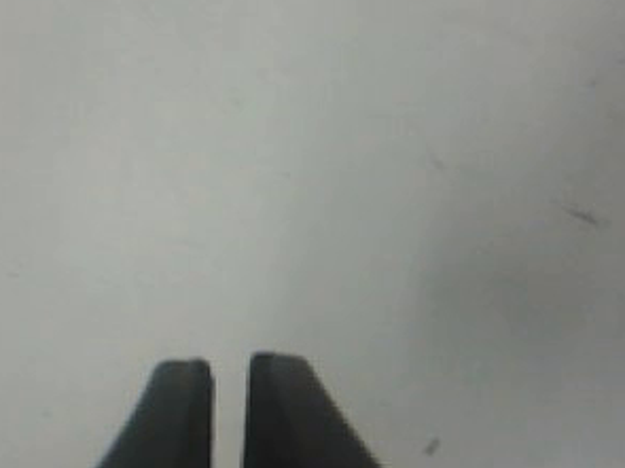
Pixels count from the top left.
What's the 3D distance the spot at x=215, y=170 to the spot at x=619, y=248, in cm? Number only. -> 8.0
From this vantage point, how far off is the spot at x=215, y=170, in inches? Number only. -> 8.5
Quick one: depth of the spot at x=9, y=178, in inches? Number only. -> 8.8
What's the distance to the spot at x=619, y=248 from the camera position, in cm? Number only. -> 20.8
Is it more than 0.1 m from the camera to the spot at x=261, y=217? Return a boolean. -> true
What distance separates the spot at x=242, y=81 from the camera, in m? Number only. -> 0.214
